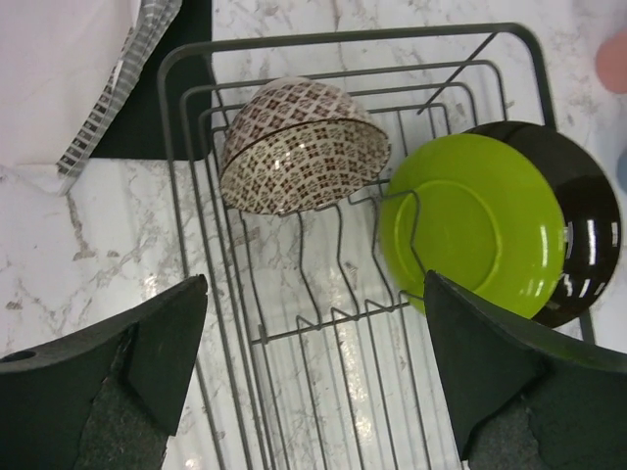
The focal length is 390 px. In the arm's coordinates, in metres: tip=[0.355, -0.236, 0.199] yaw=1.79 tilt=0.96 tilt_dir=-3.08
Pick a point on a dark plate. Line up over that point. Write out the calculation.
Dark plate: at (588, 215)
Where the gripper would land: (272, 272)
Error right in the image: about 0.181 m
Error up in the image: about 0.035 m
Image right, in the arm's axes = (cos(yaw), sin(yaw)) = (cos(1.79), sin(1.79)) = (-0.217, 0.976)
Image up, in the arm's axes = (-sin(yaw), cos(yaw)) = (-0.976, -0.217)
Move = error right * image right + error up * image up = 0.181 * (-0.217, 0.976) + 0.035 * (-0.976, -0.217) = (-0.073, 0.169) m
Target = tip + move = (0.355, -0.236) + (-0.073, 0.169) = (0.282, -0.067) m
Distance to move = sqrt((-0.073)^2 + 0.169^2) = 0.184 m
Already lined up (within 0.02 m)? 0.184 >= 0.02, so no
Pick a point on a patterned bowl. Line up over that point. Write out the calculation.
Patterned bowl: at (299, 147)
Where the gripper would land: (272, 272)
Error right in the image: about 0.018 m
Error up in the image: about 0.098 m
Image right, in the arm's axes = (cos(yaw), sin(yaw)) = (cos(1.79), sin(1.79)) = (-0.217, 0.976)
Image up, in the arm's axes = (-sin(yaw), cos(yaw)) = (-0.976, -0.217)
Move = error right * image right + error up * image up = 0.018 * (-0.217, 0.976) + 0.098 * (-0.976, -0.217) = (-0.100, -0.004) m
Target = tip + move = (0.355, -0.236) + (-0.100, -0.004) = (0.255, -0.240) m
Distance to move = sqrt((-0.100)^2 + (-0.004)^2) = 0.100 m
Already lined up (within 0.02 m)? 0.100 >= 0.02, so no
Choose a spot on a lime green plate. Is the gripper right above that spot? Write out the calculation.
Lime green plate: at (470, 226)
Where the gripper would land: (272, 272)
Error right in the image: about 0.125 m
Error up in the image: about 0.032 m
Image right, in the arm's axes = (cos(yaw), sin(yaw)) = (cos(1.79), sin(1.79)) = (-0.217, 0.976)
Image up, in the arm's axes = (-sin(yaw), cos(yaw)) = (-0.976, -0.217)
Move = error right * image right + error up * image up = 0.125 * (-0.217, 0.976) + 0.032 * (-0.976, -0.217) = (-0.058, 0.115) m
Target = tip + move = (0.355, -0.236) + (-0.058, 0.115) = (0.297, -0.121) m
Distance to move = sqrt((-0.058)^2 + 0.115^2) = 0.129 m
Lined up (within 0.02 m)? 0.129 >= 0.02, so no
